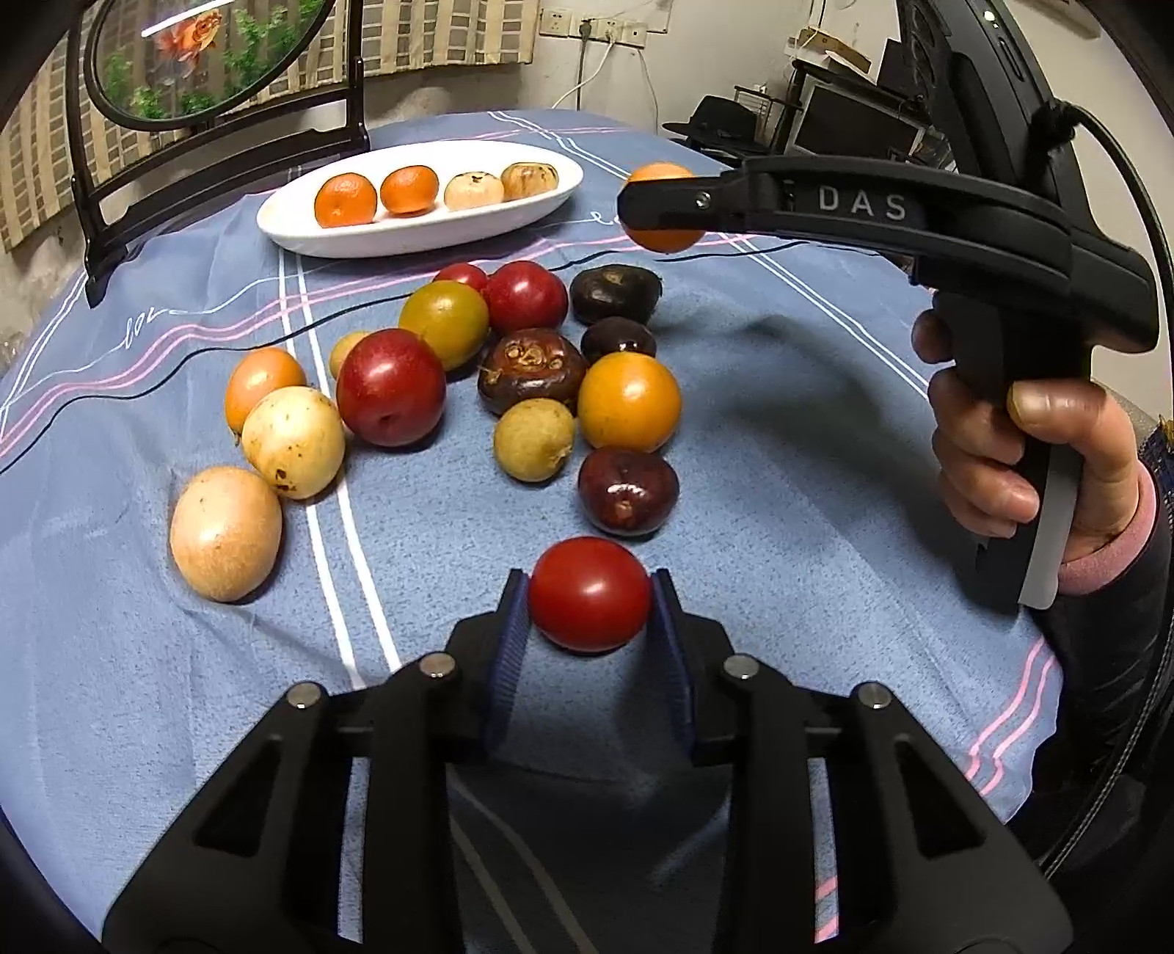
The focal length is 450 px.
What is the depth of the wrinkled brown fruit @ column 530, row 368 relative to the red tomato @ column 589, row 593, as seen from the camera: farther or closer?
Farther
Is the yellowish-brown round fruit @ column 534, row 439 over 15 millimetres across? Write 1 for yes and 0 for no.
1
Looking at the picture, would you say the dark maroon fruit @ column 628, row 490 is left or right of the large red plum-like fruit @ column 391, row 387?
Right
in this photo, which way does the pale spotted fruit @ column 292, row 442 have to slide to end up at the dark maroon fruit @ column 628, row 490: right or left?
Right
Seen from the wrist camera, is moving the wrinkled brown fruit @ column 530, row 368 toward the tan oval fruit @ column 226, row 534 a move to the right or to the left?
Left
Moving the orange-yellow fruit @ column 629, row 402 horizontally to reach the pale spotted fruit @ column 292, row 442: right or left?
Left
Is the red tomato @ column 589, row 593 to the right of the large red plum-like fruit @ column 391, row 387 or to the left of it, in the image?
Right
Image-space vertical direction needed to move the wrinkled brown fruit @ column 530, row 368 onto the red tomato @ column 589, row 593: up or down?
Down
